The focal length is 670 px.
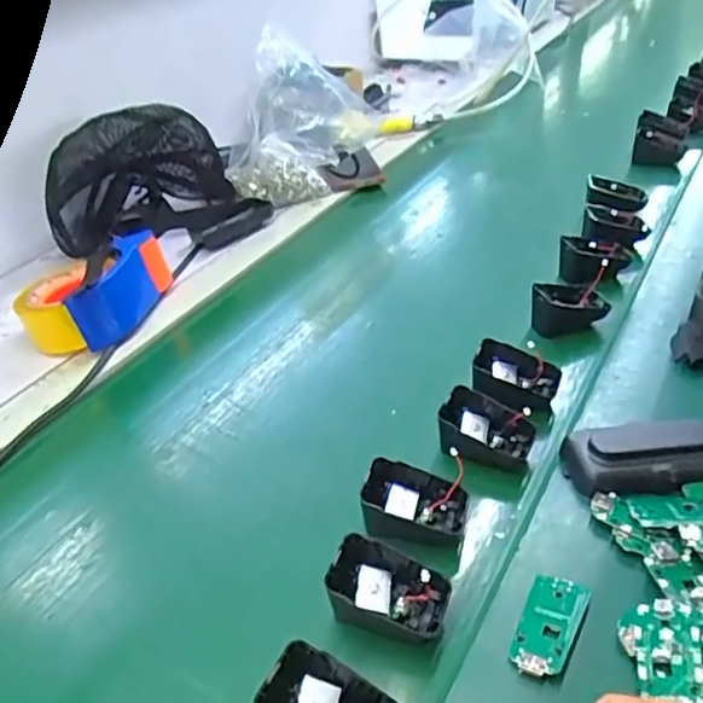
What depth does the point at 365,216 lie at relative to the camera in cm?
100.5

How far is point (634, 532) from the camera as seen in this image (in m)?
0.419

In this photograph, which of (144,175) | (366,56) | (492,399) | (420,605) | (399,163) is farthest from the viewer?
(366,56)

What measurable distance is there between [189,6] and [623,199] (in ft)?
3.133

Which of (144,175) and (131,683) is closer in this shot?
(131,683)

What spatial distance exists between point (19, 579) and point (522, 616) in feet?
1.261

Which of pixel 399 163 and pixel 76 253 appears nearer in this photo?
pixel 76 253

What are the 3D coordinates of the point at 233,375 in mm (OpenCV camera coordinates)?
(-106, 21, 610)

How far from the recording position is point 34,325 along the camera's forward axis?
64.9 centimetres

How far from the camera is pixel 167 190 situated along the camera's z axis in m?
0.940

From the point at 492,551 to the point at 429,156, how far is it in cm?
87.1

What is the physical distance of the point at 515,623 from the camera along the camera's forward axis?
38.4 centimetres

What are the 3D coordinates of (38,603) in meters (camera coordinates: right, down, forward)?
(-0.243, 0.196, 0.523)

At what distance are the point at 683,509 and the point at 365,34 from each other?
1274 mm

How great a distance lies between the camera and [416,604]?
0.393 m

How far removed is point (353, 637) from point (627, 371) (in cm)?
31.8

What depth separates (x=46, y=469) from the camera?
560mm

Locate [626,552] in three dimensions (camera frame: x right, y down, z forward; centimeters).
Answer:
(16.8, 12.3, 41.3)

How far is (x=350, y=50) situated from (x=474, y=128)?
384mm

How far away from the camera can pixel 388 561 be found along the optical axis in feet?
1.341

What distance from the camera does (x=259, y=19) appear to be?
1.320m

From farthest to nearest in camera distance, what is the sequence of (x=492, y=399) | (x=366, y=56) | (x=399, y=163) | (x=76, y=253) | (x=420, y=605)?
1. (x=366, y=56)
2. (x=399, y=163)
3. (x=76, y=253)
4. (x=492, y=399)
5. (x=420, y=605)

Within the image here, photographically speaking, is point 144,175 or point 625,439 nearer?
point 625,439
